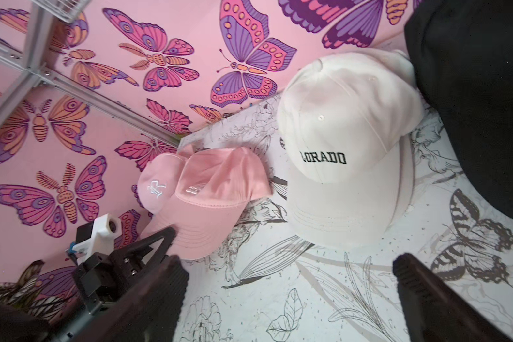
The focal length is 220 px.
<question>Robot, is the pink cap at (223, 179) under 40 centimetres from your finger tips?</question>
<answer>Yes</answer>
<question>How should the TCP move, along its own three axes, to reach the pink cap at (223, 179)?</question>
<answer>11.6 centimetres to the left, then 13.7 centimetres down, then 25.3 centimetres forward</answer>
